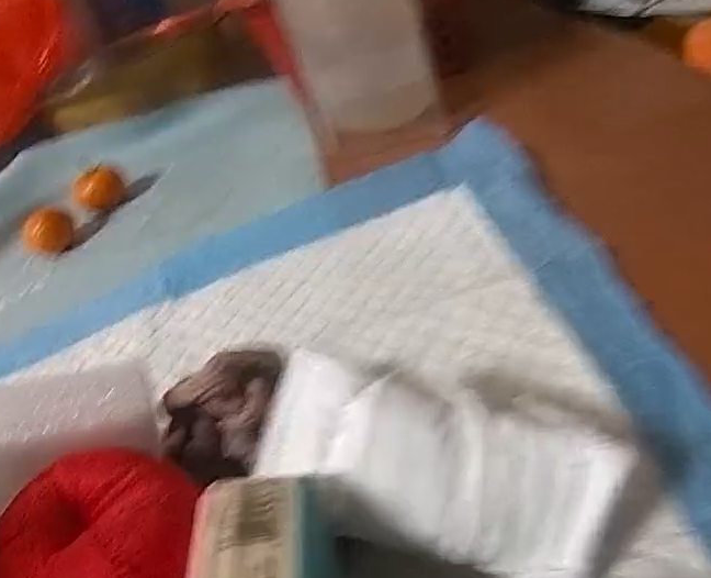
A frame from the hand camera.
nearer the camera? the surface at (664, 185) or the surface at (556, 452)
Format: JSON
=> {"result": "surface at (556, 452)"}
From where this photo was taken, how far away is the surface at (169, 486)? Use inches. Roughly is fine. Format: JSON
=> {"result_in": 6}
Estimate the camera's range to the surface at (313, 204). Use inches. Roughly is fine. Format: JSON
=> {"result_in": 13}
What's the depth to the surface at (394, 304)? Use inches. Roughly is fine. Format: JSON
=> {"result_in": 10}
